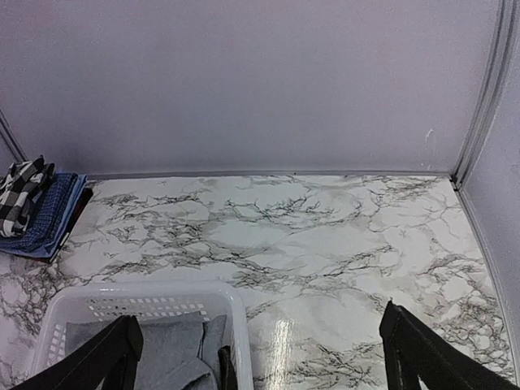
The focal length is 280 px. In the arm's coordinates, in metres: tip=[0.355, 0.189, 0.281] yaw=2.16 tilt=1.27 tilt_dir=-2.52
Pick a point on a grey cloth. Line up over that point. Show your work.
Grey cloth: pixel (179, 359)
Spot straight below the gripper: below the image
Gap right in the image ≈ -0.103 m
Gap up in the image ≈ 0.034 m
Image right, in the arm's axes = (cos(yaw), sin(yaw)) = (cos(2.16), sin(2.16)) = (-0.556, 0.831)
Image up, in the arm's axes = (-sin(yaw), cos(yaw)) = (-0.831, -0.556)
Move = gap right · image right + gap up · image up = -0.103 · (-0.556, 0.831) + 0.034 · (-0.831, -0.556) = (0.029, -0.104) m
Goal = tip + move = (0.355, 0.189) + (0.029, -0.104) = (0.384, 0.085) m
Length of the move = √(0.029² + (-0.104)²) = 0.108 m
Lined up already (within 0.02 m)? 0.108 ≥ 0.02, so no
